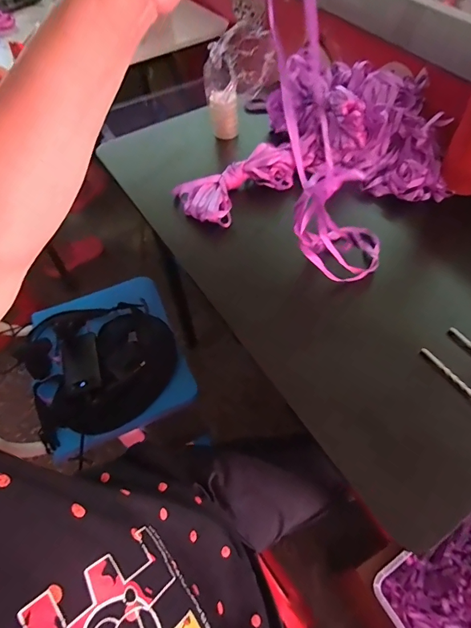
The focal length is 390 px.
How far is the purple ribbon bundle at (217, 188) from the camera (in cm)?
63.1
